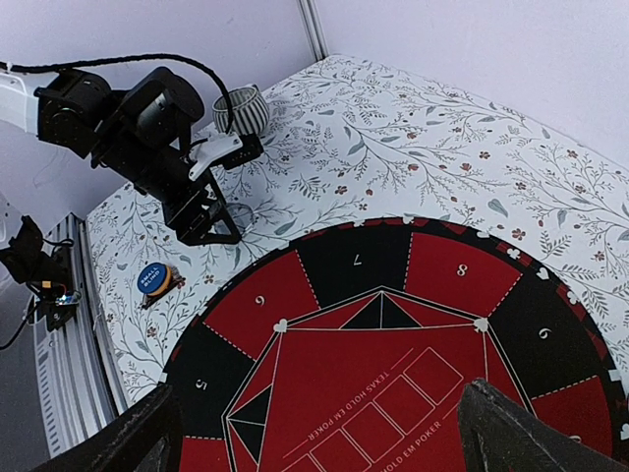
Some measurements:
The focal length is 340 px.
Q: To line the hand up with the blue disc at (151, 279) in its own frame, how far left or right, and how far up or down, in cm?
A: Left: 22.0 centimetres and down: 14.3 centimetres
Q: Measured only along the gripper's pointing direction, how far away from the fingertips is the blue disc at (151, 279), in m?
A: 0.284 metres
